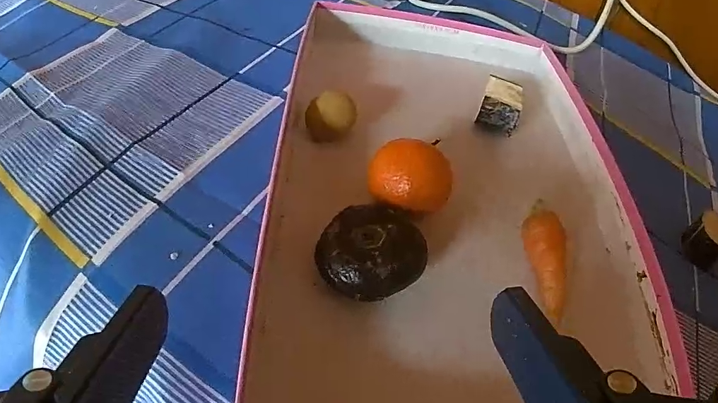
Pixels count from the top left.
The way the dark round fruit at pixel [371, 252] must go, vertically in the frame, to land at the tray orange at pixel [410, 174] is up.
In this photo, the way the yellowish fruit at pixel [330, 116] must go, left or right, to reach the carrot is right.
If the dark block at pixel [499, 105] were picked up and set down at the dark round fruit at pixel [371, 252], it would have traveled across the image to the left.
Toward the yellowish fruit at pixel [330, 116], the dark round fruit at pixel [371, 252] must move in the image in this vertical direction: up.
the depth move for the dark block at pixel [499, 105] to reach the dark round fruit at pixel [371, 252], relative to the camera, is closer
direction to move the tray orange at pixel [410, 174] to reach the carrot, left or right: right
